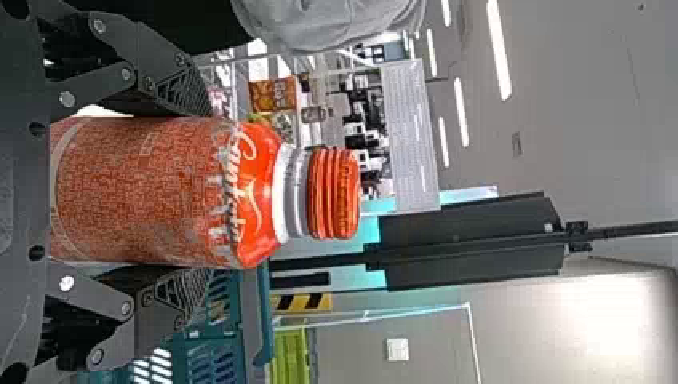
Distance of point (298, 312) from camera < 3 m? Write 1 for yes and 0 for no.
1
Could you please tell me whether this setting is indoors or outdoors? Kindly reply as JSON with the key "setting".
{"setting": "indoors"}
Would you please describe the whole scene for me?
A dark mechanical gripper is holding a reddish-orange bottle with a ridged cap, and the view appears turned on its side. Behind it are a teal plastic basket, a lime green item, a large dark panel and shelves with various goods. Bright strip lights run along a grey ceiling.
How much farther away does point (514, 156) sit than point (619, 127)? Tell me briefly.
The extra depth of point (514, 156) over point (619, 127) is 1.60 m.
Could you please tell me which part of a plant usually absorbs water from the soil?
A plant's roots usually absorb water from the soil.
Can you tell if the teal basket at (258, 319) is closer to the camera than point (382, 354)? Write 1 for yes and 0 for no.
1
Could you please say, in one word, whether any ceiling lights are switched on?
Yes
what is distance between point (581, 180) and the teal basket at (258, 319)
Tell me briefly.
The distance separating point (581, 180) and the teal basket at (258, 319) is roughly 3.06 m.
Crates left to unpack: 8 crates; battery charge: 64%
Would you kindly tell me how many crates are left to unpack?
There are 8 crates left to unpack.
